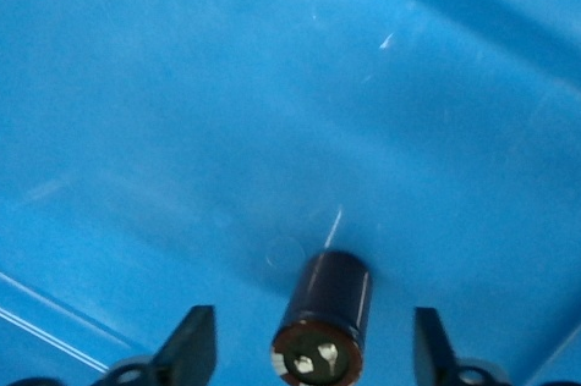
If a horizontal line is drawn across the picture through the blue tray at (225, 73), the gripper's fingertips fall below it.
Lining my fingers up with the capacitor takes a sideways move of 0.3 centimetres to the right.
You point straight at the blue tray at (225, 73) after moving 3.2 centimetres to the left and 9.4 centimetres up.
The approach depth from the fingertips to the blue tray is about 1.7 centimetres.
